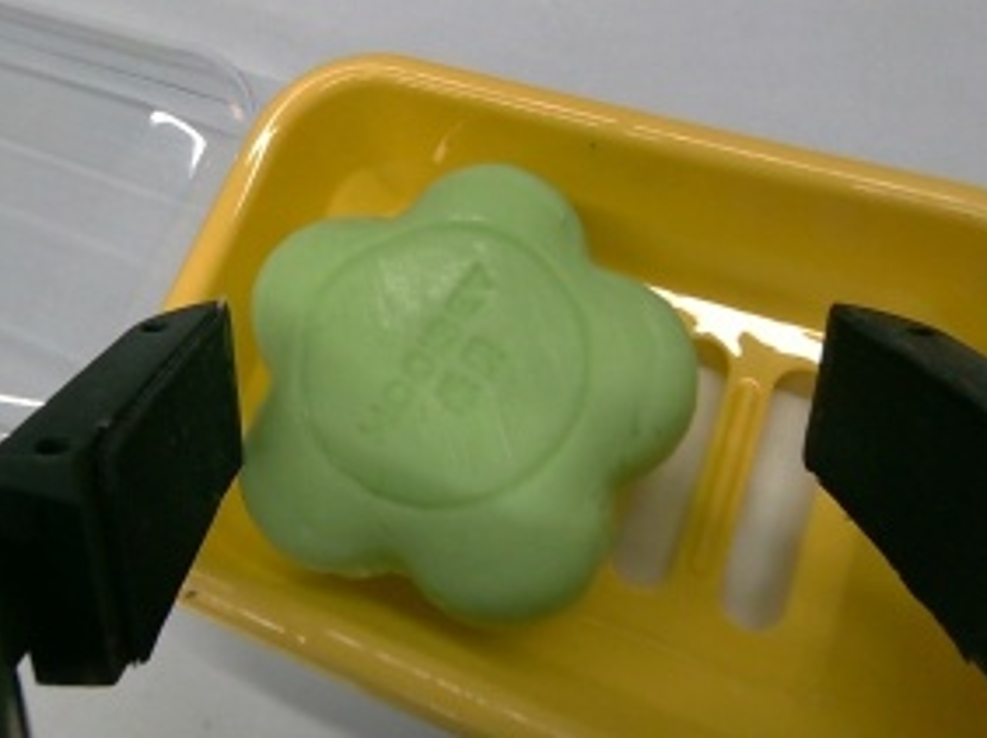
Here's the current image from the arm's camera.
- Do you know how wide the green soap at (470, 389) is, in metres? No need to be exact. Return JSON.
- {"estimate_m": 0.06}
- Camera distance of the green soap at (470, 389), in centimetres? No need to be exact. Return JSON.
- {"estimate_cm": 10}
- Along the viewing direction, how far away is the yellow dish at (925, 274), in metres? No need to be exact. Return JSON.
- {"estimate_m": 0.12}
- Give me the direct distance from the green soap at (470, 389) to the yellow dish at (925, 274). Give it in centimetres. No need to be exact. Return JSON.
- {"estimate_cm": 7}
